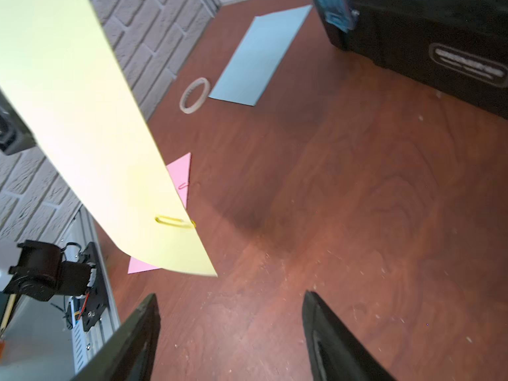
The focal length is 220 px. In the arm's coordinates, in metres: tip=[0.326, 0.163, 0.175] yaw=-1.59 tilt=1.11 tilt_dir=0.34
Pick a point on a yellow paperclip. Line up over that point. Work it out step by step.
Yellow paperclip: pixel (191, 226)
Where the gripper would land: (332, 315)
Offset right in the picture ≈ -0.041 m
Offset up in the picture ≈ 0.044 m
Picture right, in the arm's axes = (cos(yaw), sin(yaw)) = (cos(-1.59), sin(-1.59)) = (-0.019, -1.000)
Picture up, in the arm's axes = (-sin(yaw), cos(yaw)) = (1.000, -0.019)
Move = offset right * picture right + offset up * picture up = -0.041 * (-0.019, -1.000) + 0.044 * (1.000, -0.019) = (0.045, 0.040) m
Target = tip + move = (0.326, 0.163) + (0.045, 0.040) = (0.371, 0.203) m
Length of the move = sqrt(0.045^2 + 0.040^2) = 0.060 m
Lined up before moving (within 0.02 m)? 0.060 >= 0.02, so no
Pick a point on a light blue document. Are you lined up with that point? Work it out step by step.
Light blue document: pixel (247, 74)
Where the gripper would land: (332, 315)
Offset right in the picture ≈ -0.080 m
Offset up in the picture ≈ 0.386 m
Picture right, in the arm's axes = (cos(yaw), sin(yaw)) = (cos(-1.59), sin(-1.59)) = (-0.019, -1.000)
Picture up, in the arm's axes = (-sin(yaw), cos(yaw)) = (1.000, -0.019)
Move = offset right * picture right + offset up * picture up = -0.080 * (-0.019, -1.000) + 0.386 * (1.000, -0.019) = (0.388, 0.073) m
Target = tip + move = (0.326, 0.163) + (0.388, 0.073) = (0.714, 0.236) m
Length of the move = sqrt(0.388^2 + 0.073^2) = 0.395 m
Lined up (within 0.02 m)? 0.395 >= 0.02, so no
